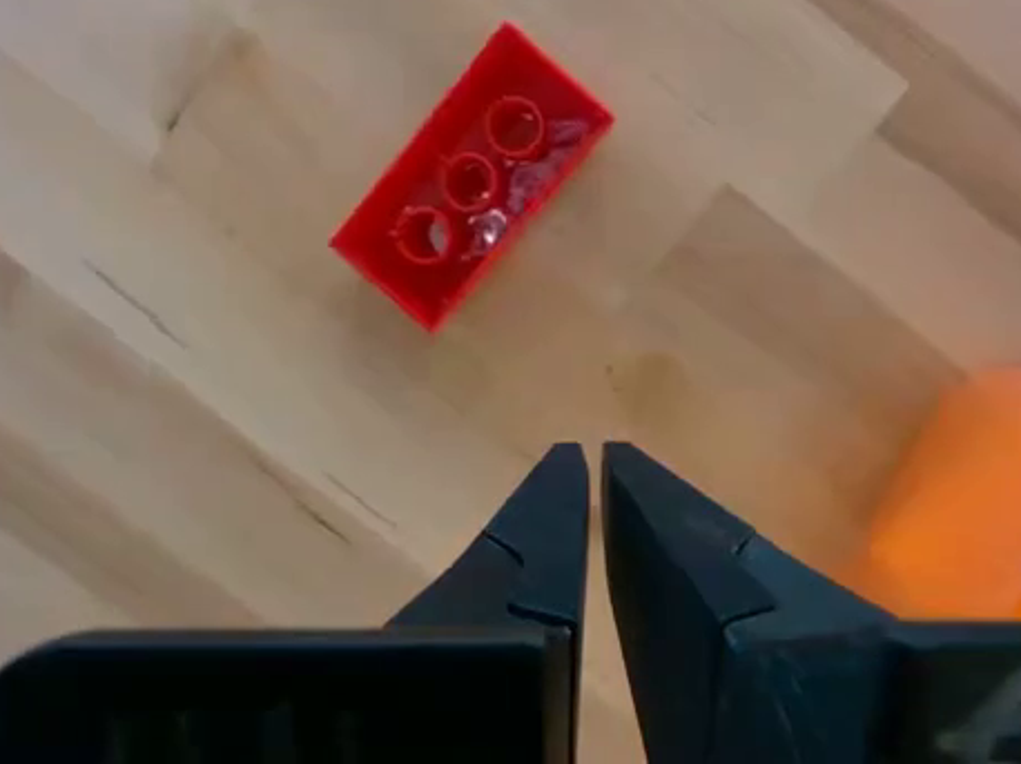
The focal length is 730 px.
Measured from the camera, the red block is 166 mm away.
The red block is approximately 31 mm in width.
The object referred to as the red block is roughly 67 mm long.
